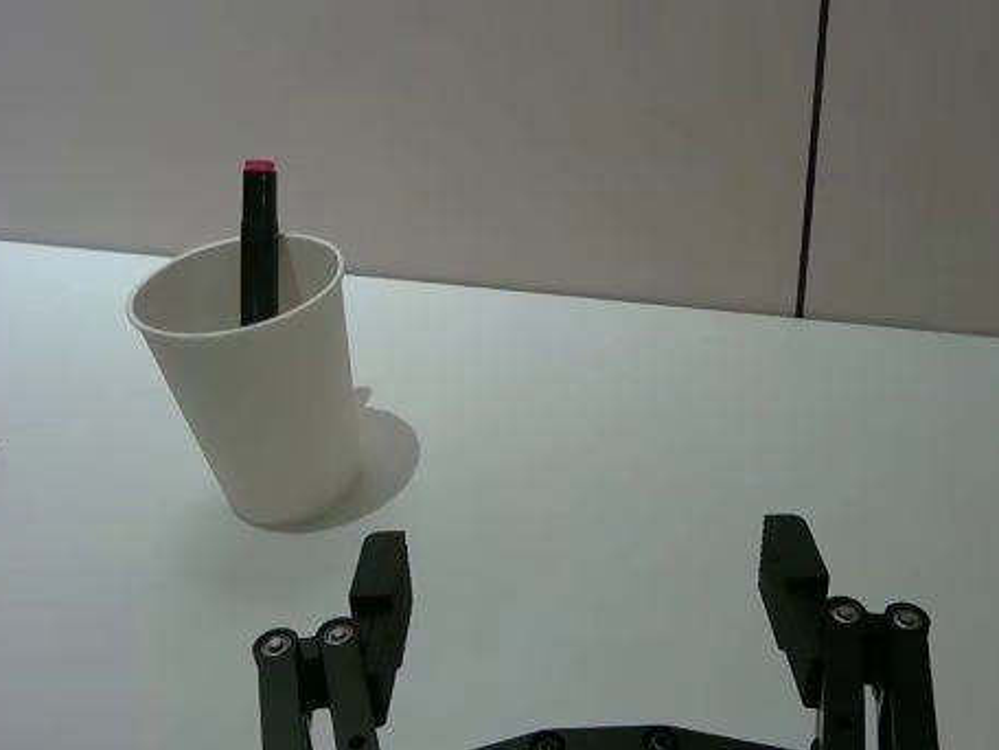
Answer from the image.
Input: How wide is the white paper cup, for grasping purposes, in centimeters? A rough figure will do.
Output: 7
Input: What is the longest dimension of the white paper cup, in centimeters? A rough figure will do.
Output: 13
